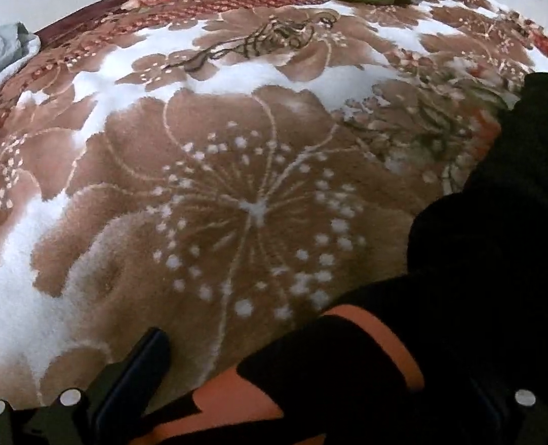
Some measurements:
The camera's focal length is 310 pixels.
Q: Say how far pixel (84, 152) is from pixel (236, 158). [cm] Digits only.
A: 9.4
Q: Compare the depth of pixel (152, 47) and pixel (84, 152); which is closer to the camera?
A: pixel (84, 152)
Q: Which lies at a shorter distance from the camera: pixel (508, 38) or pixel (236, 158)?
A: pixel (236, 158)
Q: How far into the scene is pixel (235, 425), counting from the camera, in cm? Digits only.
A: 6.2
